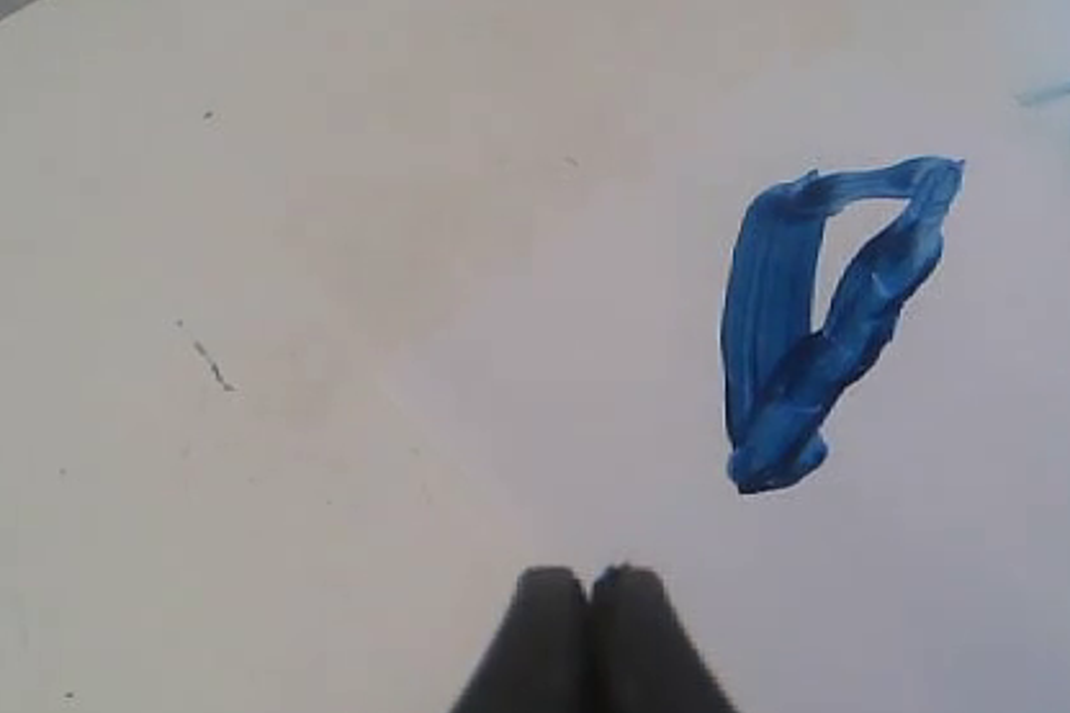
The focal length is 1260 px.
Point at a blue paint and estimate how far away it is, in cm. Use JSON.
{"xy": [788, 369], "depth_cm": 38.8}
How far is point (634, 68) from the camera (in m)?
0.497
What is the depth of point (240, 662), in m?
0.371
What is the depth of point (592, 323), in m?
0.421
